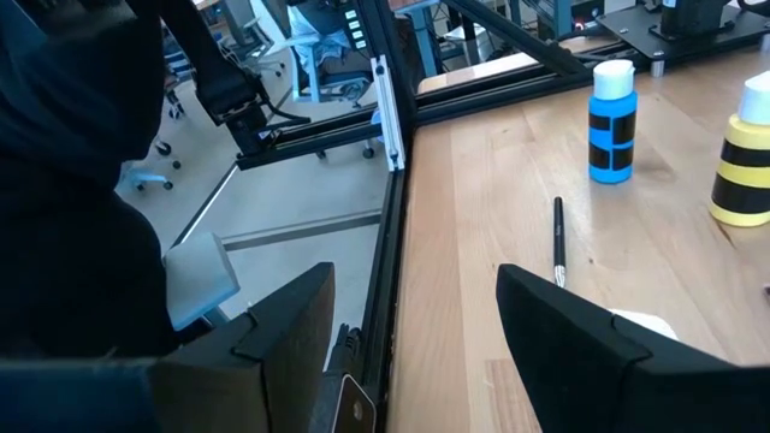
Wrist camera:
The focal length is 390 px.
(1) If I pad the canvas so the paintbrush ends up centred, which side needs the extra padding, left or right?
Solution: Right
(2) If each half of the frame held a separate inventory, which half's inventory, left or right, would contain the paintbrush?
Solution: Right
